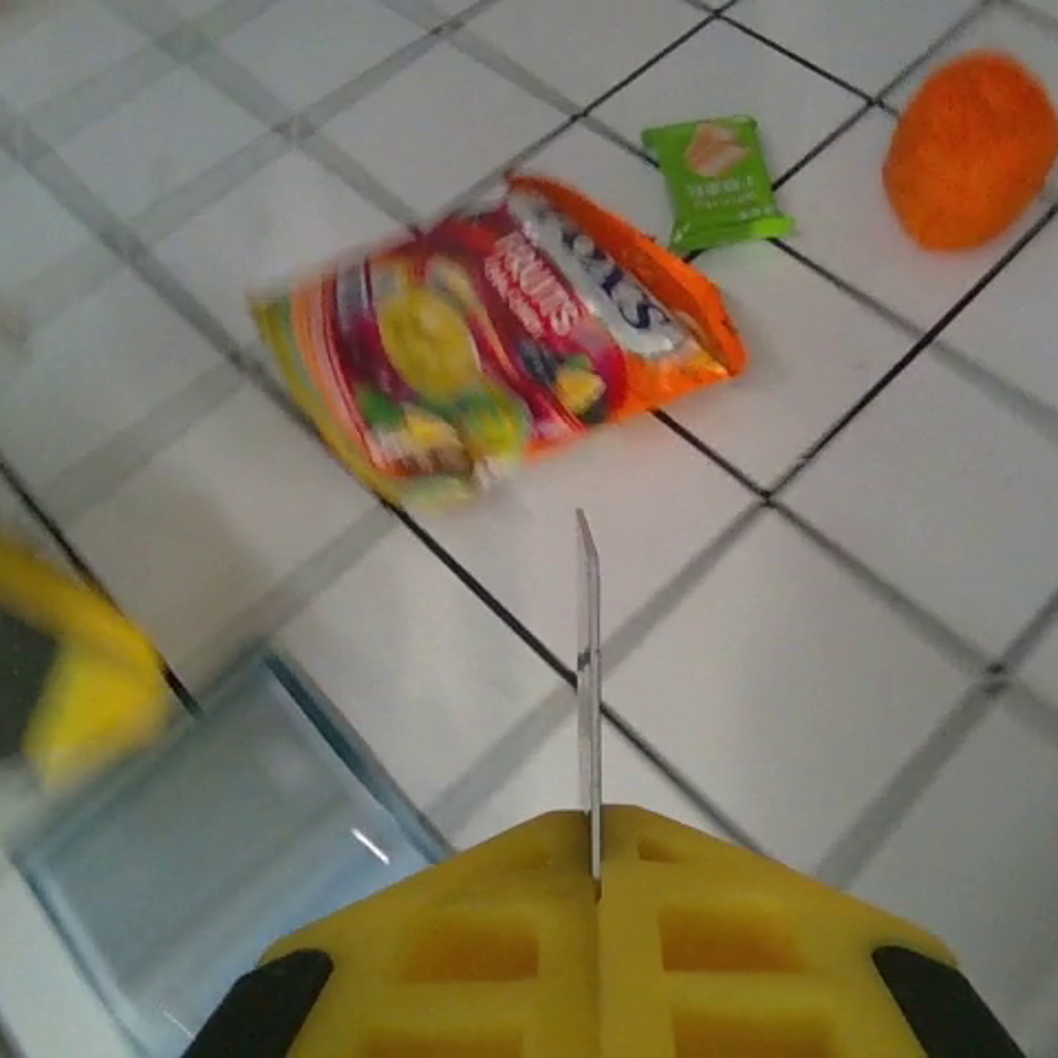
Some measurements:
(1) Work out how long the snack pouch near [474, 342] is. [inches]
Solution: 5.9 inches.
